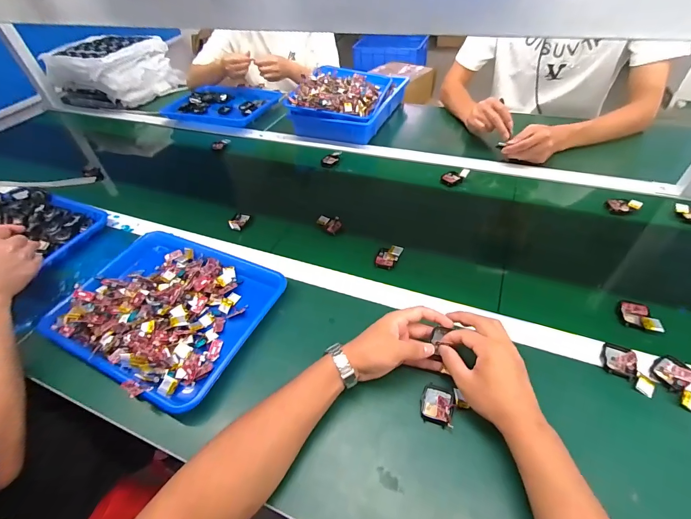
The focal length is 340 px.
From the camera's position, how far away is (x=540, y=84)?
910 millimetres

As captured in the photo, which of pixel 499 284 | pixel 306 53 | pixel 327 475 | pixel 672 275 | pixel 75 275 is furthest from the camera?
pixel 306 53

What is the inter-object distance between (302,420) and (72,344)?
388 millimetres

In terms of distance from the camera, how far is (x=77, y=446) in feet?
1.991

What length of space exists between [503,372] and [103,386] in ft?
1.890

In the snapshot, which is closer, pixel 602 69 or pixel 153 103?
pixel 602 69

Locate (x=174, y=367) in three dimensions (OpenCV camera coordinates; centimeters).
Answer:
(-23.9, 15.1, 48.3)

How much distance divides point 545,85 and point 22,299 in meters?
1.230

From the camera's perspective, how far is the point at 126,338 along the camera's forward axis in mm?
503

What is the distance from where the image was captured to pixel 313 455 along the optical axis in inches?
15.72

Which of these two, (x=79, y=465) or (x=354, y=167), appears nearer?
(x=79, y=465)

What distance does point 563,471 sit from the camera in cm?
32.2

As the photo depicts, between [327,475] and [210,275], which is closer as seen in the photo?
[327,475]

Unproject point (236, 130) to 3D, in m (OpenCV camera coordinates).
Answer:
(-0.312, -0.369, 0.985)

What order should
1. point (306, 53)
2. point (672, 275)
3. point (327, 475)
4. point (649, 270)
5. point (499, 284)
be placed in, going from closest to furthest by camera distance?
point (327, 475), point (499, 284), point (649, 270), point (672, 275), point (306, 53)

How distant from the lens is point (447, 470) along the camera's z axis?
1.266ft

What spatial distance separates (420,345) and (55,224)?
769 mm

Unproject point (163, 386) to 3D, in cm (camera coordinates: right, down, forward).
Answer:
(-24.5, 17.1, 46.4)

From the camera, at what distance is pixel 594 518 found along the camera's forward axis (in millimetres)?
297

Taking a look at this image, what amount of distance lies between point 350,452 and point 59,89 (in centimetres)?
150.6

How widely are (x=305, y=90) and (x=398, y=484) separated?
0.903 meters

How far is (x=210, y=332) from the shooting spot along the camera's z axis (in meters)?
0.518

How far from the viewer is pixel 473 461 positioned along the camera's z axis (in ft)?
1.270
